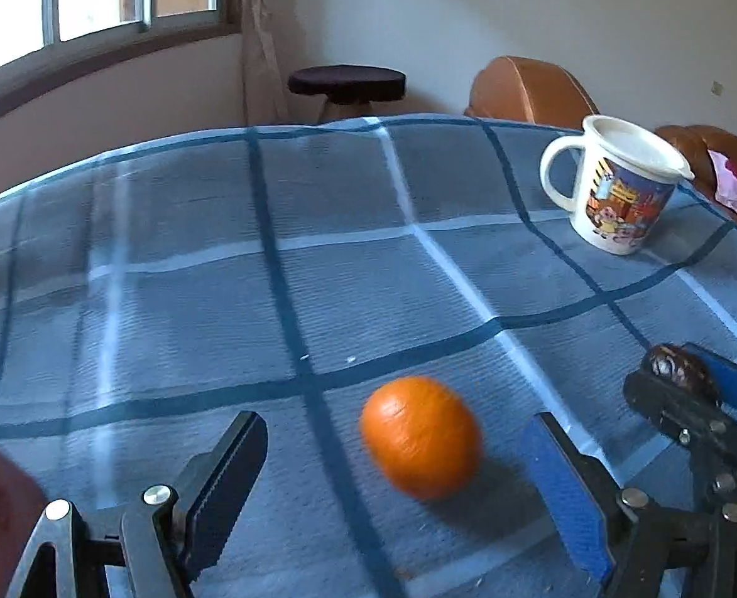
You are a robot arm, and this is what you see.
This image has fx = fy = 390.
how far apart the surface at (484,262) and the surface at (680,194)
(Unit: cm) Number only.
26
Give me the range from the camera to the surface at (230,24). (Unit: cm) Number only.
164
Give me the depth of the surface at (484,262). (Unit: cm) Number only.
25
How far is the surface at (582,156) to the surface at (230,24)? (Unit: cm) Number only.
218
